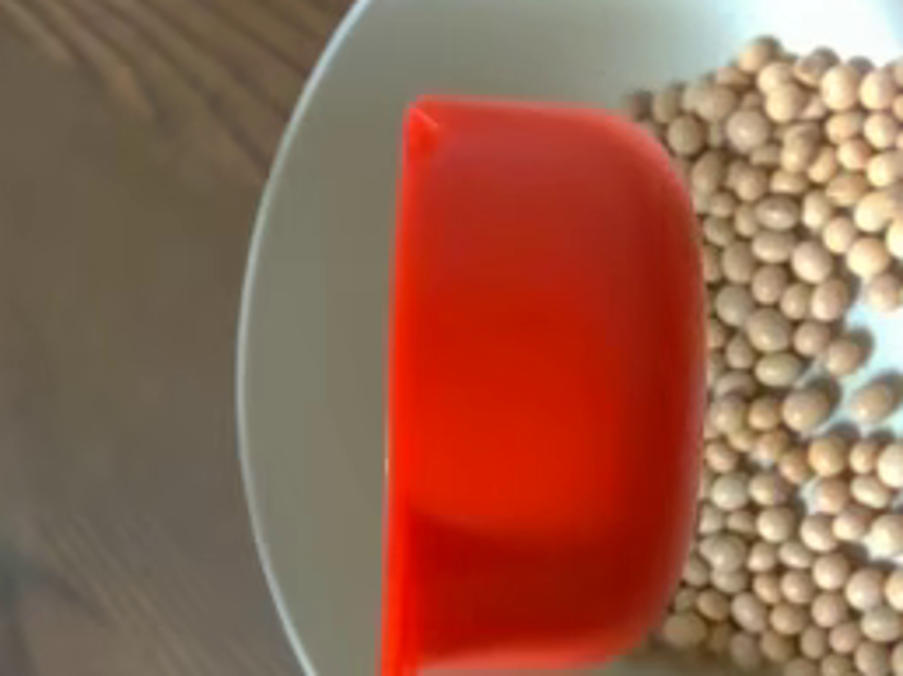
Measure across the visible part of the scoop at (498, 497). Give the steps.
Physical size ≈ 2.7 cm
Opposite edges: (387, 493), (691, 505)
Size in pixels = √((691 - 387)² + (505 - 493)²) = 304 px
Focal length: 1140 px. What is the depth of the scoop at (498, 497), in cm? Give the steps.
Depth = focal length · physical size / size in pixels = 1140 · 2.7 / 304 = 10.1 cm
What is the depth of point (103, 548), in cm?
45.0
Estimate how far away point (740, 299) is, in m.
0.212
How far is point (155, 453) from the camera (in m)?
0.422
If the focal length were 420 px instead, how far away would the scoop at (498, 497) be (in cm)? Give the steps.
Depth = focal length · physical size / size in pixels = 420 · 2.7 / 304 = 3.7 cm
